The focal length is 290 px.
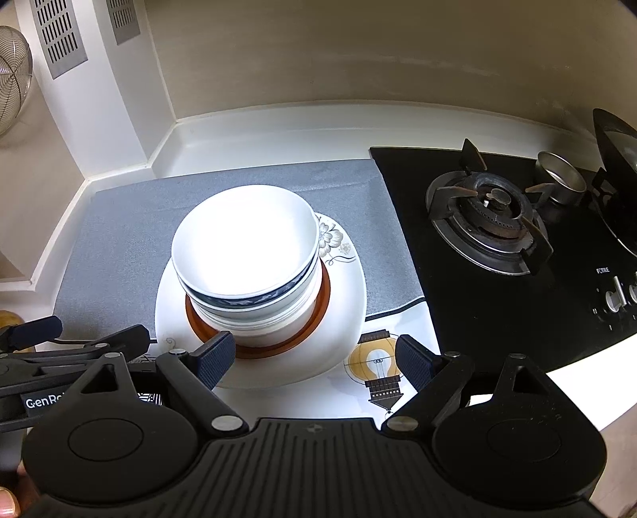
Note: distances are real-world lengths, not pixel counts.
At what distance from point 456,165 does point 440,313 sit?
0.297 meters

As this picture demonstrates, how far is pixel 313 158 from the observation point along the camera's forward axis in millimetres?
485

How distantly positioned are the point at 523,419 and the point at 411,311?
0.261m

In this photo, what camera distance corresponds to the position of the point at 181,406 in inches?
2.57

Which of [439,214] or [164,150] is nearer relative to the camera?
[439,214]

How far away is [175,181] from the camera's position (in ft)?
1.478

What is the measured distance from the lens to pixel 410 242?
1.208 feet

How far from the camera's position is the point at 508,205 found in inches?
14.06

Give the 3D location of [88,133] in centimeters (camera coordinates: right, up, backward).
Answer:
(-37.8, 21.9, -35.2)

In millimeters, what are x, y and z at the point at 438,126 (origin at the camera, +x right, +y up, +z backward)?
(249, 287, -538)

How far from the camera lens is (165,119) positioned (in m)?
0.470

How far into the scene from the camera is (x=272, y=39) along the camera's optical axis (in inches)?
15.93

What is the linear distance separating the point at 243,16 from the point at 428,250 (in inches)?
18.73

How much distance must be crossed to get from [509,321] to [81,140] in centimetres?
68.8

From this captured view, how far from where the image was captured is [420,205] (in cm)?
40.7

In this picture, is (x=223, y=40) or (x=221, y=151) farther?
(x=221, y=151)

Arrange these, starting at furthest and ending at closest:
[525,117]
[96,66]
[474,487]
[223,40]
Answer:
1. [525,117]
2. [223,40]
3. [96,66]
4. [474,487]

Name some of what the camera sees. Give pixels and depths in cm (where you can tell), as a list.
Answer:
- bulb-print sheet (374, 367): 27.8 cm
- hob (486, 214): 34.5 cm
- small plate (319, 315)
- small cup (559, 175): 42.6 cm
- large plate (342, 295)
- mat (120, 238): 38.7 cm
